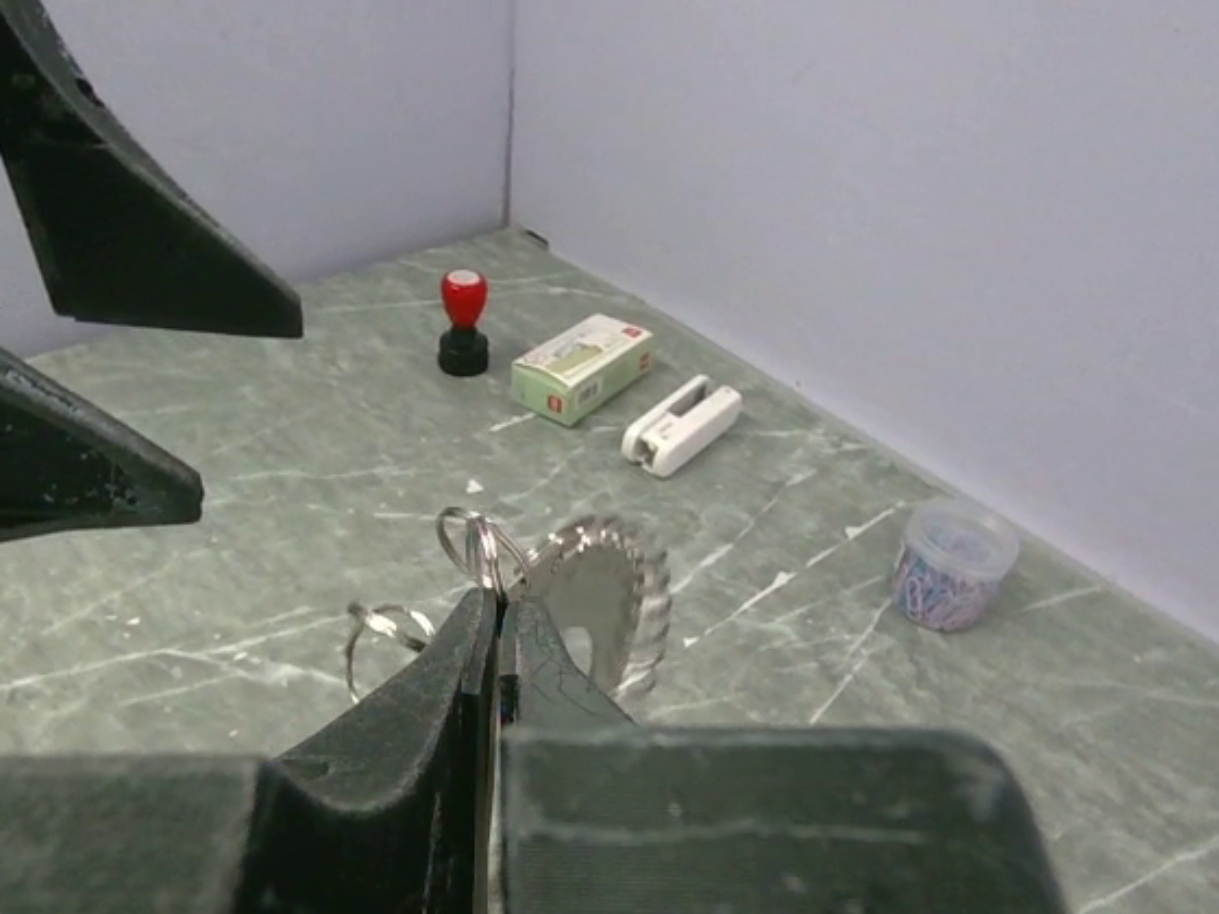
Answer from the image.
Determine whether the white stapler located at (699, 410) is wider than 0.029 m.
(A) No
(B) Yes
B
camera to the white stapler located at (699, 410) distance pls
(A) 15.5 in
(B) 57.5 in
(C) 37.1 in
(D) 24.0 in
D
